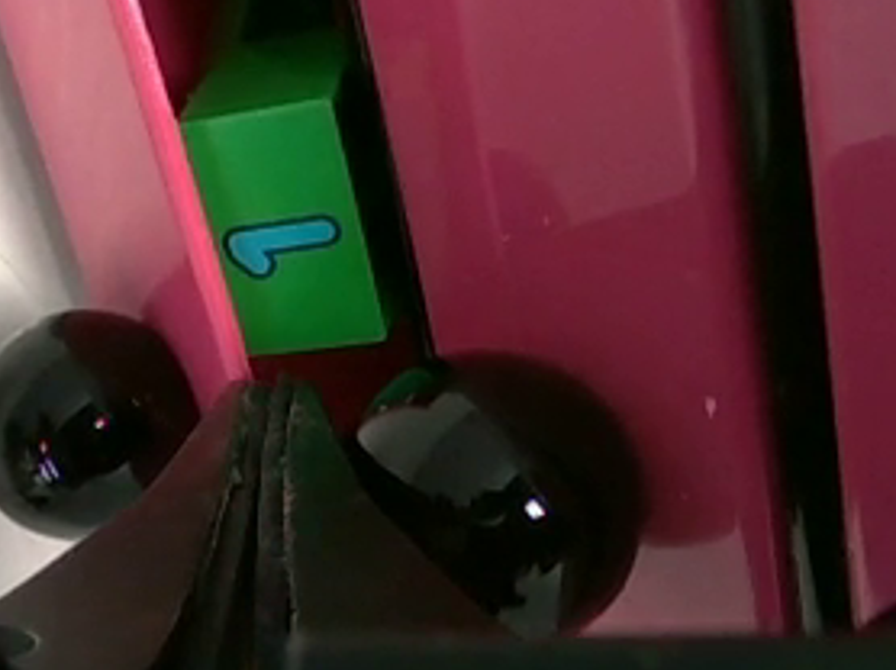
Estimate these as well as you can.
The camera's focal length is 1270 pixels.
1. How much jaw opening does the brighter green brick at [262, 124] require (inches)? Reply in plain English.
The brighter green brick at [262, 124] has a width of 0.7 inches.
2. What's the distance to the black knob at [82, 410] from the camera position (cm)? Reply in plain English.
The black knob at [82, 410] has a depth from the camera of 15.8 centimetres.
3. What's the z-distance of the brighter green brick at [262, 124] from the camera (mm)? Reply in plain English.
The z-distance from the camera to the brighter green brick at [262, 124] is 141 millimetres.
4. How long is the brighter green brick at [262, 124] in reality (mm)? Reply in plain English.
The longest side of the brighter green brick at [262, 124] is approximately 38 millimetres.
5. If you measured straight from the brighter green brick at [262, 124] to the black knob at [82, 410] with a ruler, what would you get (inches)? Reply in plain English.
The Euclidean distance from the brighter green brick at [262, 124] to the black knob at [82, 410] measures 1.7 inches.
